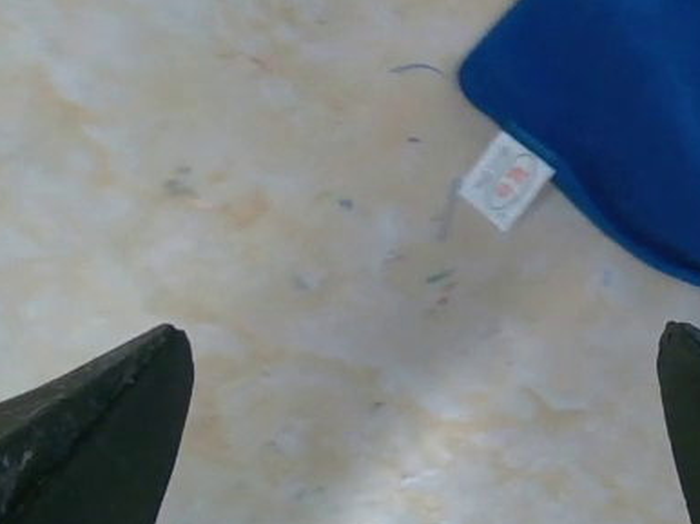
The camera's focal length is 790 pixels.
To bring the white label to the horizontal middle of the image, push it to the left.
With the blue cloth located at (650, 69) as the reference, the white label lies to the left in the picture.
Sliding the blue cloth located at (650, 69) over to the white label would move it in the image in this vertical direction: down.
